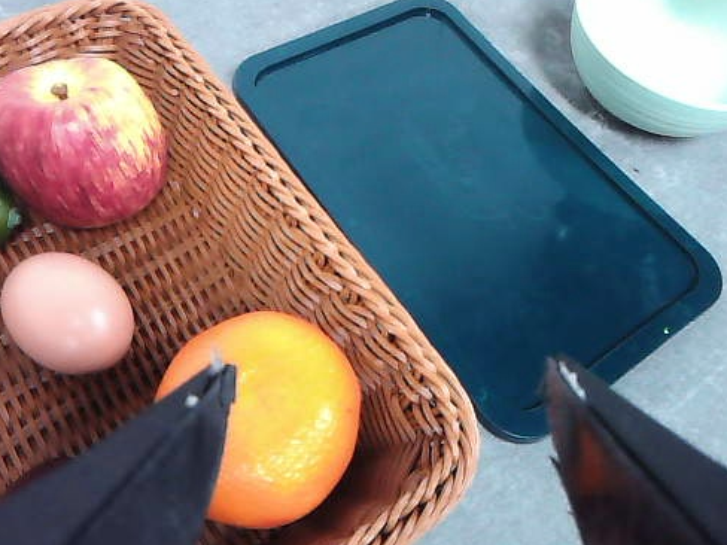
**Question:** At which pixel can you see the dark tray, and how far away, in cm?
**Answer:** (475, 195), 38.3 cm

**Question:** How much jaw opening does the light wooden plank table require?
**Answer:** Can't see any light wooden plank table

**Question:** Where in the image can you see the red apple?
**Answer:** (76, 142)

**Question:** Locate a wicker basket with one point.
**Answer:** (334, 292)

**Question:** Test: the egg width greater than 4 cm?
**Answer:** Yes

